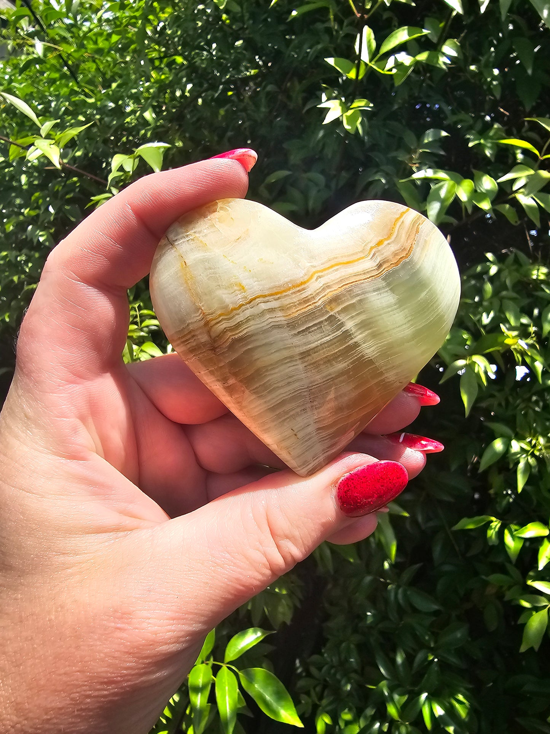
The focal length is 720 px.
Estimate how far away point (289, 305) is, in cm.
18.3
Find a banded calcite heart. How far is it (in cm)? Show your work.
Pixel: (304, 315)
Edge pixels: (155, 309), (451, 320)
Span in pixels = sqrt((451 - 155)**2 + (320 - 309)**2) = 296 px
Actual span ~ 7.8 cm
Depth = focal length * actual span / span in pixels = 720 * 7.8 / 296 = 19.0 cm
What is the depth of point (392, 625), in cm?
25.3
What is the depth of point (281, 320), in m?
0.18
